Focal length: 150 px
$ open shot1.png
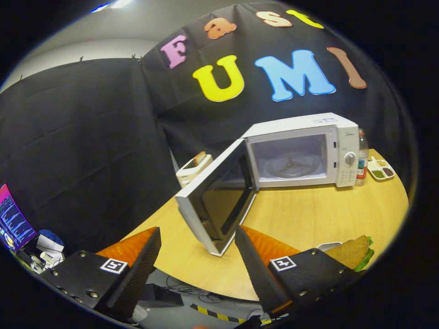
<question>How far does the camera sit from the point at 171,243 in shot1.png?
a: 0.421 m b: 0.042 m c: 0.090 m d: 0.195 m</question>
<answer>a</answer>
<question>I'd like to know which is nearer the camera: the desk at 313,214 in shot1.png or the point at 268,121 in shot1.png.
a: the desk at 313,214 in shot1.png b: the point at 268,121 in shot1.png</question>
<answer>a</answer>
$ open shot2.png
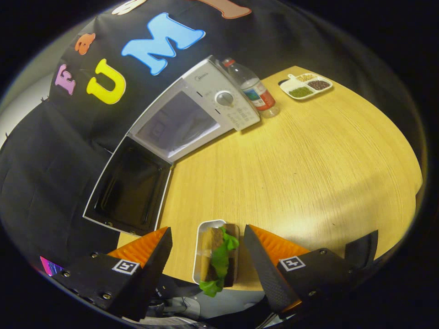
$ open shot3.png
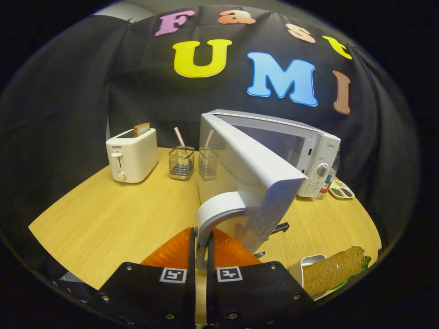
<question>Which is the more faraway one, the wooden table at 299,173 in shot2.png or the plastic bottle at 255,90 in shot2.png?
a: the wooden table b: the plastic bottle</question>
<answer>b</answer>
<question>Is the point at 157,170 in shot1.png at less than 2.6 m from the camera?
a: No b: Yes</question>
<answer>b</answer>
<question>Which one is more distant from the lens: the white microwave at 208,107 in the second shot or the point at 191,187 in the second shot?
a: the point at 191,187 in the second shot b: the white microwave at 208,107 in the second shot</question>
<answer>a</answer>
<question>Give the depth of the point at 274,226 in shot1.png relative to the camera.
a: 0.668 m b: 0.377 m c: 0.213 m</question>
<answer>b</answer>
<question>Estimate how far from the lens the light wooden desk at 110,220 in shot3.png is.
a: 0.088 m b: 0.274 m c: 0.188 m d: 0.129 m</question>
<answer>b</answer>
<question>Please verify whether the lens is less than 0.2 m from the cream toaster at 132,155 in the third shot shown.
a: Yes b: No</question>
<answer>b</answer>
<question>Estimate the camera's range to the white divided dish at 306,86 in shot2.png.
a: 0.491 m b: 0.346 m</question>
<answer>b</answer>
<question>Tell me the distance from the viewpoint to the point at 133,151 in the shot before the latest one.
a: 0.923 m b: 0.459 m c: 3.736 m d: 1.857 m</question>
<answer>b</answer>
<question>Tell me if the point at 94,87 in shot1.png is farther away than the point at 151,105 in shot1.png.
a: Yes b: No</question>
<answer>b</answer>
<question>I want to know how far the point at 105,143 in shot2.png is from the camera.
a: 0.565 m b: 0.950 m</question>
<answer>b</answer>
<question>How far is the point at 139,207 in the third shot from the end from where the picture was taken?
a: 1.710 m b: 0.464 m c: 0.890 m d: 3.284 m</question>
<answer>c</answer>
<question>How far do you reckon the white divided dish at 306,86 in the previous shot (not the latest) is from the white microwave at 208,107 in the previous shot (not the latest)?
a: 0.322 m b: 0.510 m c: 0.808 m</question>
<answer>a</answer>
